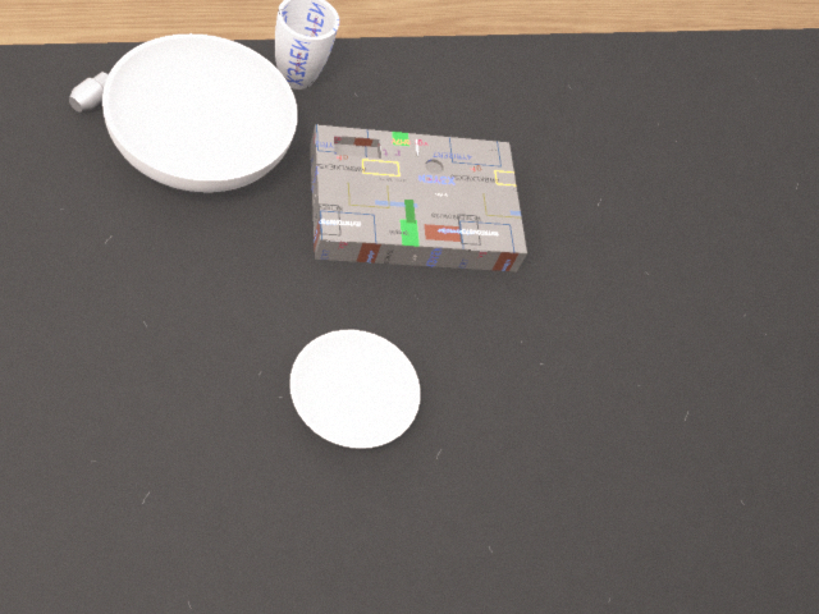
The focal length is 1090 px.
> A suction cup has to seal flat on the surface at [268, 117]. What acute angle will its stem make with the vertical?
42°
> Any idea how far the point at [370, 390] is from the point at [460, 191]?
0.17 m
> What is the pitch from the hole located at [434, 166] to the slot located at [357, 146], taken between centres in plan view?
0.06 m
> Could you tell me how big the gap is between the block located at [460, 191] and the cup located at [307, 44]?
0.05 m
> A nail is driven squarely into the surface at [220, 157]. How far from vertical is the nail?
0°
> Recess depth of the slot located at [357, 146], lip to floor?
0.01 m
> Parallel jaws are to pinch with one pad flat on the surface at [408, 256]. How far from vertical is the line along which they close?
90°
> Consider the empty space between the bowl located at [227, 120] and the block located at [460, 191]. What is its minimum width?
0.02 m
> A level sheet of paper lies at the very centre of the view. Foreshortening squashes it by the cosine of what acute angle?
34°
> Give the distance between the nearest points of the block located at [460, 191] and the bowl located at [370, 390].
0.07 m
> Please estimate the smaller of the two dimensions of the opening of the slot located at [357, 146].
0.02 m
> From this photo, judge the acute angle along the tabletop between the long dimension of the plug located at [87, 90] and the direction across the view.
56°
